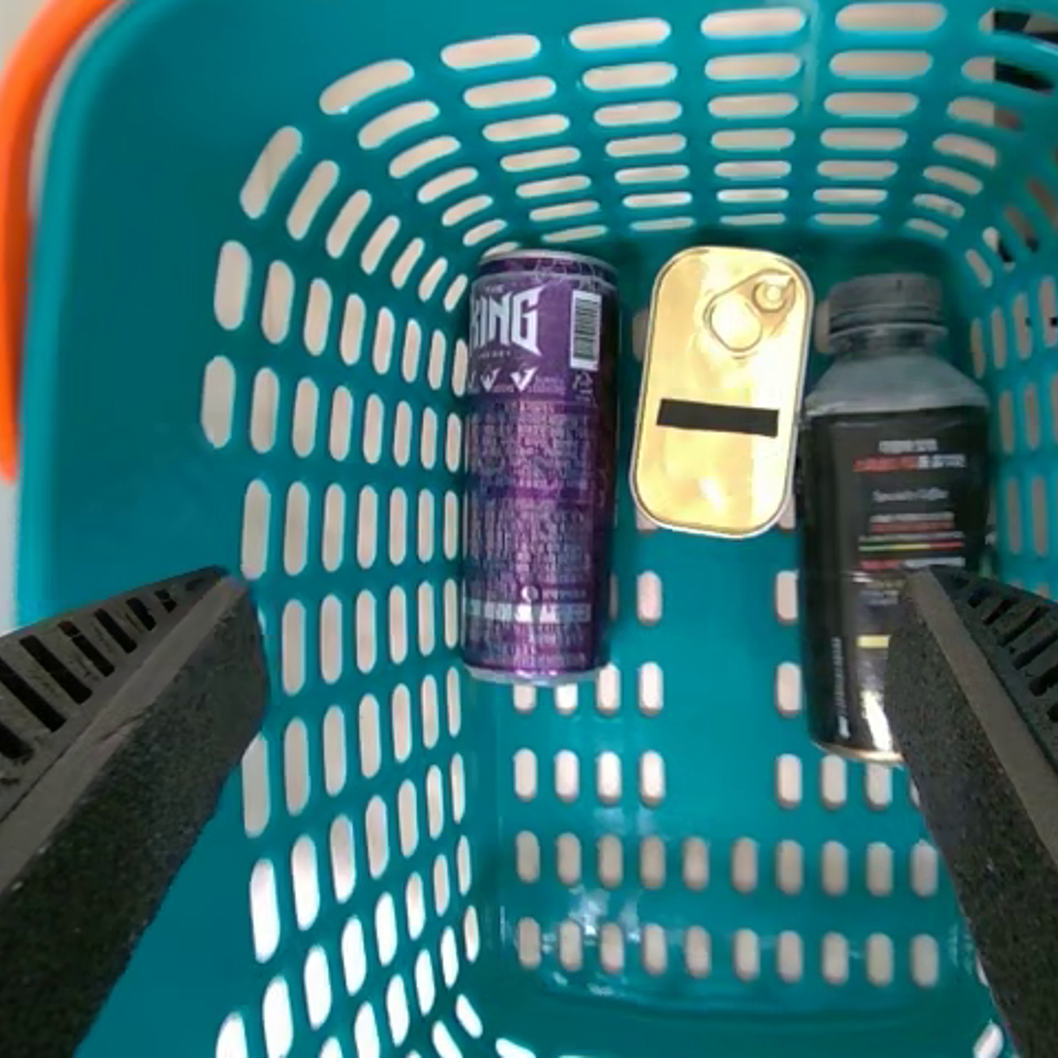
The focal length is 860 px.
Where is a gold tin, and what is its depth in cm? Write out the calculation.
Pixel: (732, 309)
Endpoints: (702, 531), (740, 249)
Span in the image = sqrt((740 - 702)^2 + (531 - 249)^2) = 285 px
Physical span: about 9.6 cm
Depth = focal length * physical span / span in the image = 860 * 9.6 / 285 = 29.0 cm
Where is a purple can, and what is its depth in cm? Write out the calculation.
Pixel: (541, 386)
Endpoints: (536, 682), (546, 252)
Span in the image = sqrt((546 - 536)^2 + (682 - 252)^2) = 430 px
Physical span: about 14.6 cm
Depth = focal length * physical span / span in the image = 860 * 14.6 / 430 = 29.2 cm
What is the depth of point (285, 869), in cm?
23.0
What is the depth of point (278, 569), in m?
0.226
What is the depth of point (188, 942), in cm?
19.6
